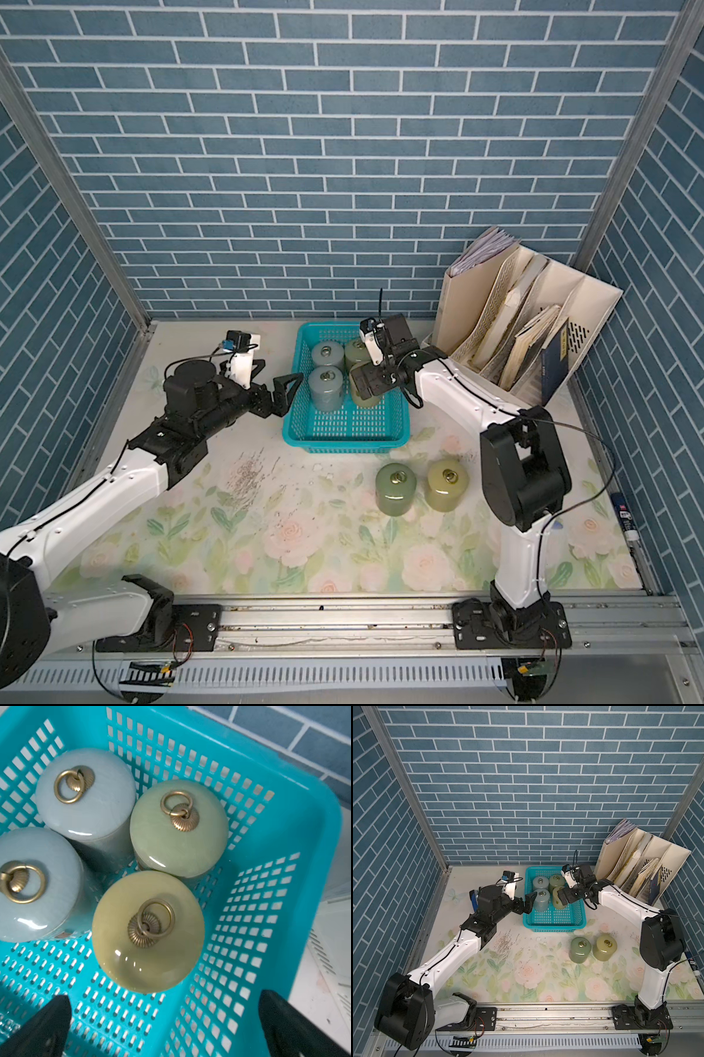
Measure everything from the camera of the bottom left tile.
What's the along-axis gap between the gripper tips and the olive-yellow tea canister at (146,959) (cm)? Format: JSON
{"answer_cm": 3.3}

